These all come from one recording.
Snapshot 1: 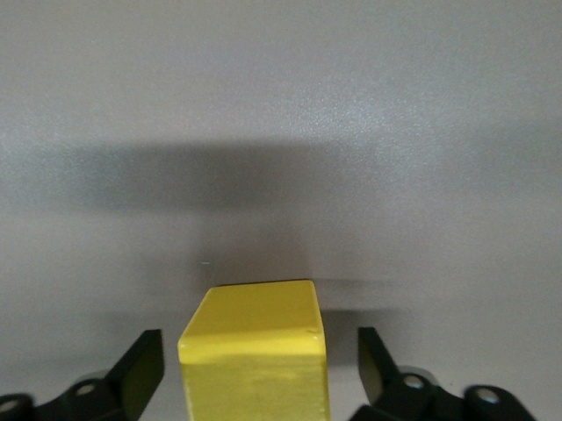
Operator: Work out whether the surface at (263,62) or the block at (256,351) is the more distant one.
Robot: The surface at (263,62).
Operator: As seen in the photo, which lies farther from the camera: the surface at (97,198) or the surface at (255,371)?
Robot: The surface at (97,198).
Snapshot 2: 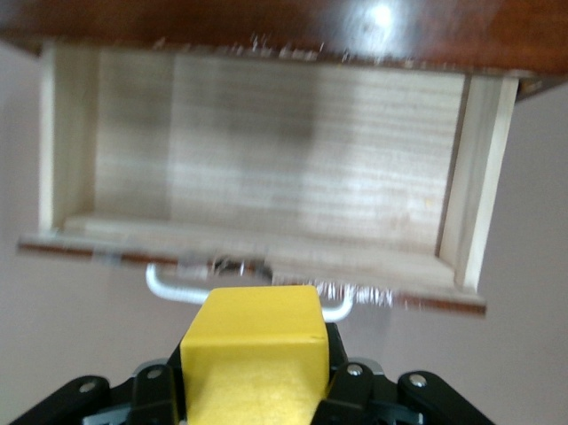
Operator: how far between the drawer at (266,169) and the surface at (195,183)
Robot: Roughly 6.3 centimetres.
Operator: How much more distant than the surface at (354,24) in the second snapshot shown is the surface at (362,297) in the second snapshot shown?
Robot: Roughly 4.2 centimetres.
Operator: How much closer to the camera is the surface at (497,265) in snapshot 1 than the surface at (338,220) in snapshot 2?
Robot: 13.3 centimetres.
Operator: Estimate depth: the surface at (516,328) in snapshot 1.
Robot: Roughly 16.3 centimetres.
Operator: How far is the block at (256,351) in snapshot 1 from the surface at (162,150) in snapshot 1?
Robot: Roughly 9.4 centimetres.
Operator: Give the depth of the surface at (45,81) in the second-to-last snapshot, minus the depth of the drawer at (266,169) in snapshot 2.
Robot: -14.5 centimetres.
